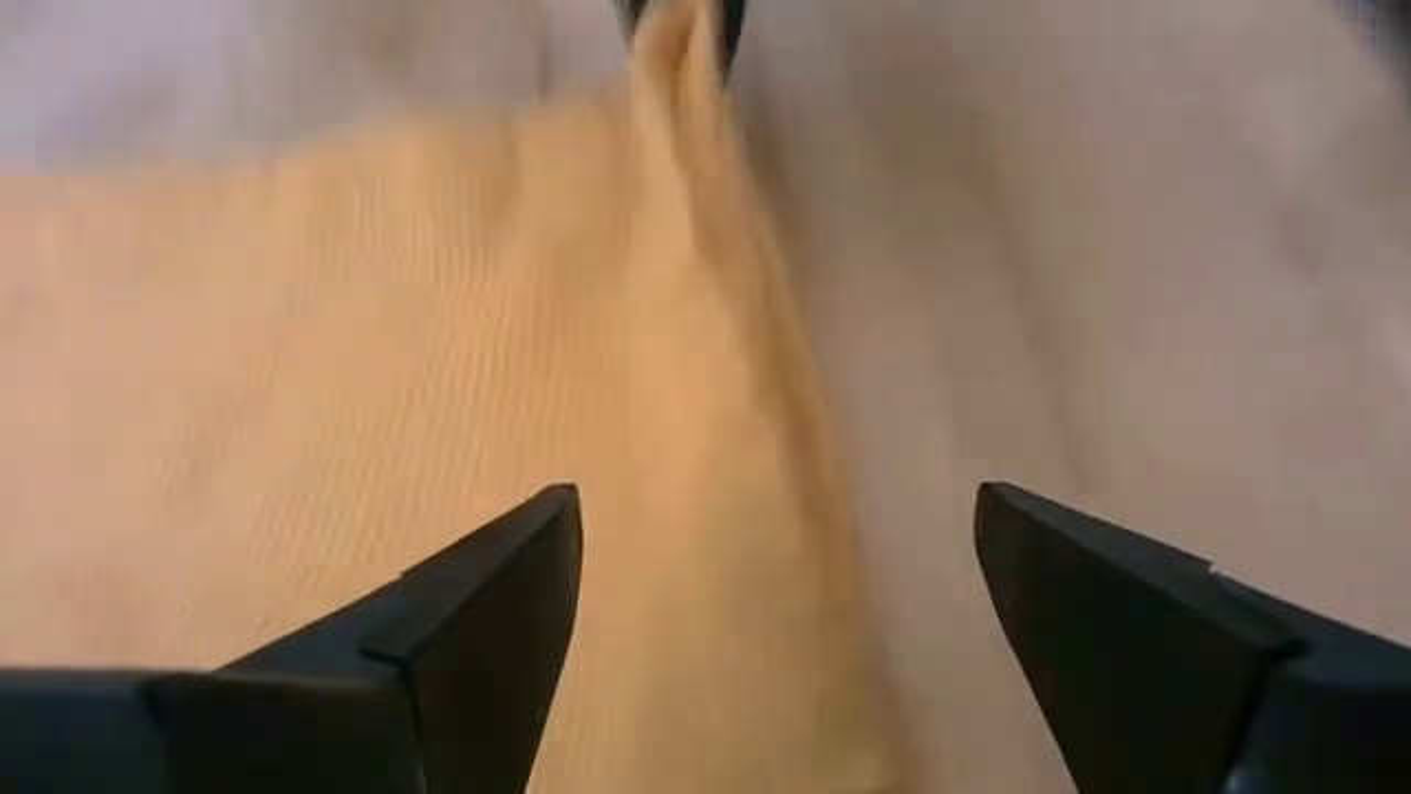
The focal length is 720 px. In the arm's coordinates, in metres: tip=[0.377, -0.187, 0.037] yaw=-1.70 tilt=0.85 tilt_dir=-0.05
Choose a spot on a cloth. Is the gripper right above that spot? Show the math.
Cloth: at (356, 334)
Where the gripper would land: (782, 599)
Gap right in the image ≈ -0.113 m
Gap up in the image ≈ 0.075 m
Image right, in the arm's axes = (cos(yaw), sin(yaw)) = (cos(-1.70), sin(-1.70)) = (-0.129, -0.992)
Image up, in the arm's axes = (-sin(yaw), cos(yaw)) = (0.992, -0.129)
Move = gap right × image right + gap up × image up = -0.113 × (-0.129, -0.992) + 0.075 × (0.992, -0.129) = (0.089, 0.102) m
Target = tip + move = (0.377, -0.187) + (0.089, 0.102) = (0.466, -0.085) m
Distance to move = √(0.089² + 0.102²) = 0.135 m
Lined up (within 0.02 m)? 0.135 ≥ 0.02, so no
